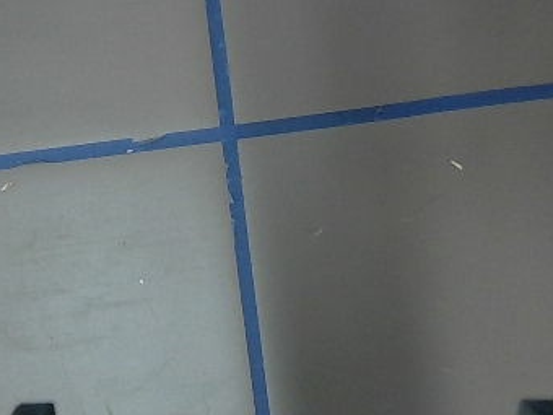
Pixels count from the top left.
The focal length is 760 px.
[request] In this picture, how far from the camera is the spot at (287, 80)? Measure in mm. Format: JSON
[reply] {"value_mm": 499}
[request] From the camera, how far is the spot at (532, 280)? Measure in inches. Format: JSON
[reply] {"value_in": 20.4}
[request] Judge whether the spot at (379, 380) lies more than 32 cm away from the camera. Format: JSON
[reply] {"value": true}
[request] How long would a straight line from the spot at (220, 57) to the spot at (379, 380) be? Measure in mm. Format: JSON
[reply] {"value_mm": 241}
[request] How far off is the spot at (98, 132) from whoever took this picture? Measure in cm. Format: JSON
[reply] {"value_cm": 49.7}
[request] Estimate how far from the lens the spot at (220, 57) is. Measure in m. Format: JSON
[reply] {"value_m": 0.496}
